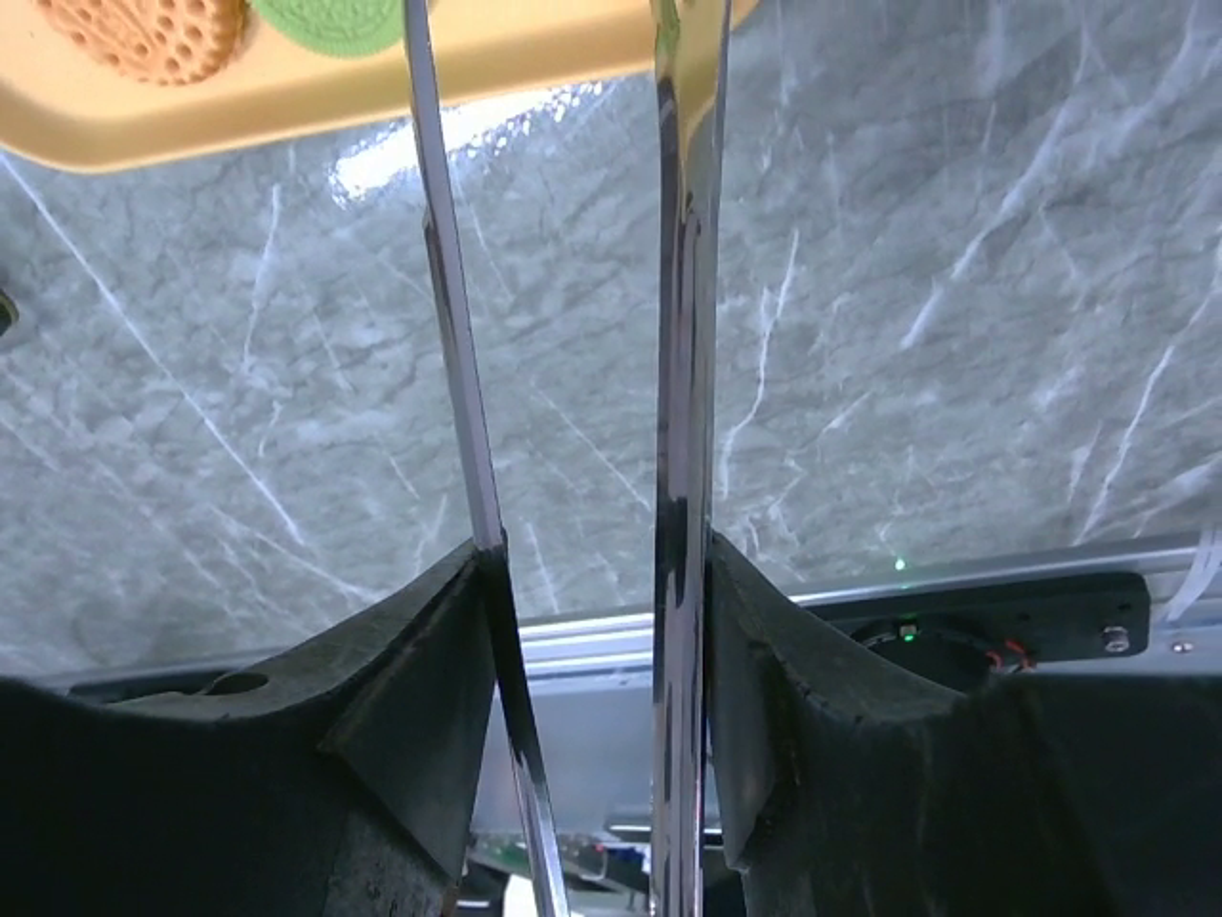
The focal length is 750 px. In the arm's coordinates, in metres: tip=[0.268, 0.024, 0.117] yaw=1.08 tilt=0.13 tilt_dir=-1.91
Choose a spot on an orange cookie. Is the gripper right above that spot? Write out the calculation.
Orange cookie: pixel (144, 29)
Where the gripper would land: (657, 230)
Error right in the image ≈ -0.119 m
Error up in the image ≈ 0.055 m
Image right, in the arm's axes = (cos(yaw), sin(yaw)) = (cos(1.08), sin(1.08)) = (0.471, 0.882)
Image up, in the arm's axes = (-sin(yaw), cos(yaw)) = (-0.882, 0.471)
Move = error right * image right + error up * image up = -0.119 * (0.471, 0.882) + 0.055 * (-0.882, 0.471) = (-0.105, -0.079) m
Goal = tip + move = (0.268, 0.024) + (-0.105, -0.079) = (0.163, -0.055) m
Length of the move = sqrt((-0.105)^2 + (-0.079)^2) = 0.131 m
Lined up (within 0.02 m)? 0.131 >= 0.02, so no
